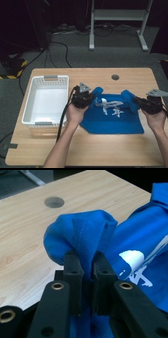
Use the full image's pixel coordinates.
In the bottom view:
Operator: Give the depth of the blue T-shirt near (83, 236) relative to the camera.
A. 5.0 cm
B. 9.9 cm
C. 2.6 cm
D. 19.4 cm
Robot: B
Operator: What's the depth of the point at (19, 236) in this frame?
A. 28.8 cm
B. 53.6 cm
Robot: A
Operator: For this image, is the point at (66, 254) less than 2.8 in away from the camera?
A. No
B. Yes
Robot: A
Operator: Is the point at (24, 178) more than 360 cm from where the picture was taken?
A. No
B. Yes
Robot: A
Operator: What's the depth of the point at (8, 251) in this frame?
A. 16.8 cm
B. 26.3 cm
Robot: B
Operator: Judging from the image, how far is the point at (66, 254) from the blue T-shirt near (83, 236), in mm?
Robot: 16 mm
